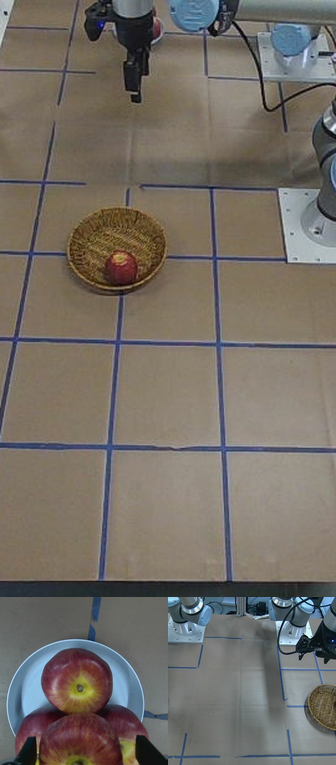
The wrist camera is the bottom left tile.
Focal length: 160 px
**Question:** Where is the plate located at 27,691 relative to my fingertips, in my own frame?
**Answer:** Left by 0.075 m / up by 0.037 m / forward by 0.066 m.

